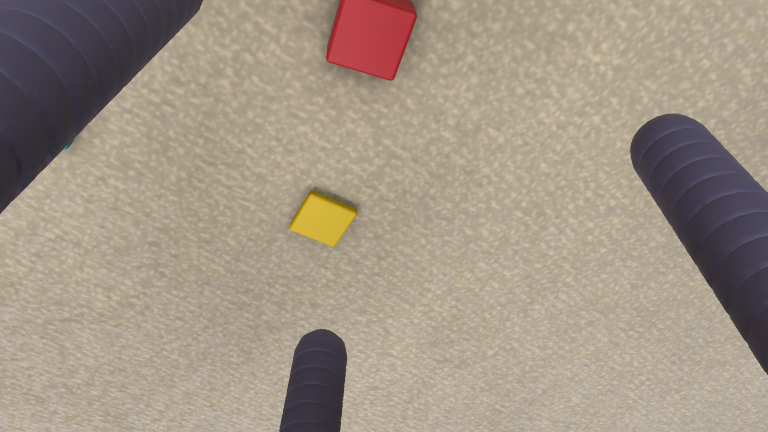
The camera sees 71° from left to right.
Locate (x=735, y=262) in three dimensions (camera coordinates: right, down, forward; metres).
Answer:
(0.057, 0.008, 0.088)

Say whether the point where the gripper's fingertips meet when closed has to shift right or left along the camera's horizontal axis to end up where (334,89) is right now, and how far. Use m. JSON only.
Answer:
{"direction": "left", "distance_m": 0.025}

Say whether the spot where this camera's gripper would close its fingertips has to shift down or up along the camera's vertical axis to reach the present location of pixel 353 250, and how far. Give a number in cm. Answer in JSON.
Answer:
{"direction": "down", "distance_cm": 3.2}

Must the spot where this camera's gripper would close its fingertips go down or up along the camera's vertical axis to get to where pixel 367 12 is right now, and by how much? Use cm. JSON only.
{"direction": "up", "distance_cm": 7.4}

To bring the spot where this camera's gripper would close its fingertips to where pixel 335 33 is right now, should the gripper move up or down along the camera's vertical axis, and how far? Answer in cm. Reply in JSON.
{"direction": "up", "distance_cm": 6.7}

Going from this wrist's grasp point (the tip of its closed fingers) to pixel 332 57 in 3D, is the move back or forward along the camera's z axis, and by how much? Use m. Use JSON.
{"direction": "forward", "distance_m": 0.094}

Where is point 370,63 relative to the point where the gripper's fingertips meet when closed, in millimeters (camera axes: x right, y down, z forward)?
(-7, -57, 97)

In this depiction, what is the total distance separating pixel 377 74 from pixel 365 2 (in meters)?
0.03

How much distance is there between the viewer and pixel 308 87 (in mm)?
262

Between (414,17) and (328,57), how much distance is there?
0.133 feet

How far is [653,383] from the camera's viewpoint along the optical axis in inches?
17.10

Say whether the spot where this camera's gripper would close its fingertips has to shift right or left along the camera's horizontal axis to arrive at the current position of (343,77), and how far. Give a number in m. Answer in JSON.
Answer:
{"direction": "left", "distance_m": 0.020}

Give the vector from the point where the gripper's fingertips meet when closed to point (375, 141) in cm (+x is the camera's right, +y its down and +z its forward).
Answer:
(-0.5, -2.9, 14.2)

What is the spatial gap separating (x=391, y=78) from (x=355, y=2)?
0.04 m

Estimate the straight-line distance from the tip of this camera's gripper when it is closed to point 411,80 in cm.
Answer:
13.4

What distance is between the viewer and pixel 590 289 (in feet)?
1.19

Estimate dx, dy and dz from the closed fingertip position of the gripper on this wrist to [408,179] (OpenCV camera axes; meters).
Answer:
(0.013, -0.010, 0.158)

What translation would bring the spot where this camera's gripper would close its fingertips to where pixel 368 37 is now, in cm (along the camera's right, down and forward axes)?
(-0.8, -6.6, 8.9)

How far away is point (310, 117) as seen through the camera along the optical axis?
0.894ft

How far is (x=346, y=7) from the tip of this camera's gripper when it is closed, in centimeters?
11.2
